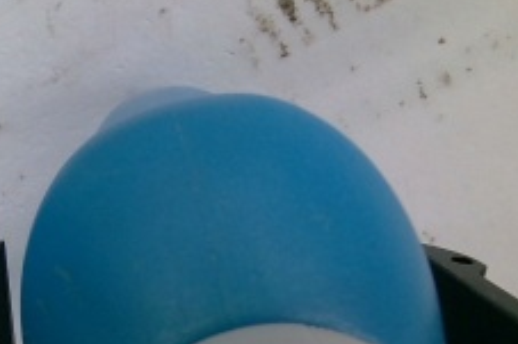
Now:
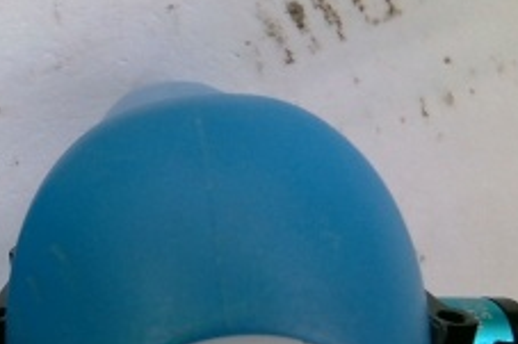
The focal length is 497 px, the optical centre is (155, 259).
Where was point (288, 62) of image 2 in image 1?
[283, 56]
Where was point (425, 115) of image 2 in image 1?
[424, 97]
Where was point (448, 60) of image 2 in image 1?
[442, 40]
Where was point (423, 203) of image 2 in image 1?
[429, 185]
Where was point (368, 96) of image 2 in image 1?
[365, 83]
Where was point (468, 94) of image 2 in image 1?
[465, 73]
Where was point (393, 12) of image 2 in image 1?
out of view
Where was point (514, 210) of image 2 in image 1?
out of view
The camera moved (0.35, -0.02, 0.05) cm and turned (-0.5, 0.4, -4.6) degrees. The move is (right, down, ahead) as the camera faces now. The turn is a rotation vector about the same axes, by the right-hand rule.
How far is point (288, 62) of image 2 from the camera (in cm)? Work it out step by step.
Same point in image 1: (283, 56)
Lens distortion: small
Corrected for the turn = (283, 56) rotated by (0.5, -0.4, 4.6) degrees = (296, 62)
Shift in x = 296 − 288 = 8 px, too small to triangulate
Depth ≈ 20.0 cm
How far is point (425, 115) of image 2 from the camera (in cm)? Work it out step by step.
Same point in image 1: (424, 97)
Lens distortion: small
Corrected for the turn = (424, 97) rotated by (0.5, -0.4, 4.6) degrees = (433, 115)
Shift in x = 433 − 425 = 8 px, too small to triangulate
Depth ≈ 20.6 cm
